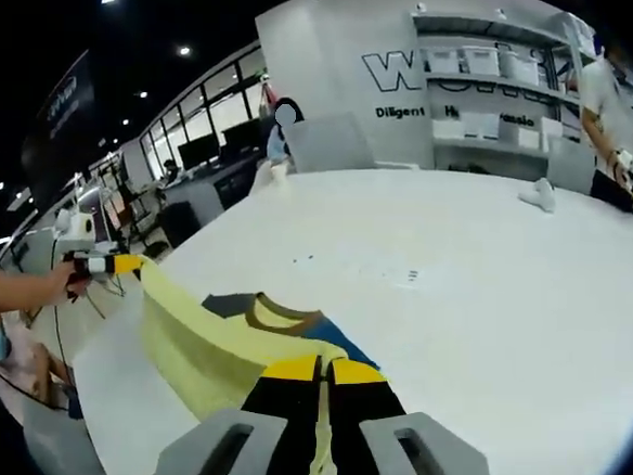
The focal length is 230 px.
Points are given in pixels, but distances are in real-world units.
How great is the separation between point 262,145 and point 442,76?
2.000 metres

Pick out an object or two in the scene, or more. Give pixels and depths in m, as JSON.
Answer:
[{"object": "shirt", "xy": [285, 324], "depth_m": 0.316}]

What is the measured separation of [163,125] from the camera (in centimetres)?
421.2

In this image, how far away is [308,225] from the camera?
584 mm

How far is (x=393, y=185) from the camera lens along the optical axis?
694 mm

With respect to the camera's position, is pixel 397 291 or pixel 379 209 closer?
pixel 397 291

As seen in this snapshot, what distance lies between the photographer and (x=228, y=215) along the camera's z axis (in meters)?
0.800

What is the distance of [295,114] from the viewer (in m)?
1.724

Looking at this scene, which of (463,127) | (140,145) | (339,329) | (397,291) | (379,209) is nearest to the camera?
(339,329)

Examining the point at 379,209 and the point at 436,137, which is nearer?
the point at 379,209

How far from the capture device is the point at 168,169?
3.874 m

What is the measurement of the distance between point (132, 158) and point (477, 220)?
6997 millimetres

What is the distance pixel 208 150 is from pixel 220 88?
163.9 centimetres

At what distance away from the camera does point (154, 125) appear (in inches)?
170.14

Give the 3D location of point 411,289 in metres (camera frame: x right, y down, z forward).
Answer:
(0.147, 0.079, 0.327)

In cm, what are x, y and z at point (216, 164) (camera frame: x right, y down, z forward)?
(-112.7, -83.7, 232.2)

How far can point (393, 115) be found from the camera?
81.21 inches

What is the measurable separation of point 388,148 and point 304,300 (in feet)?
7.703
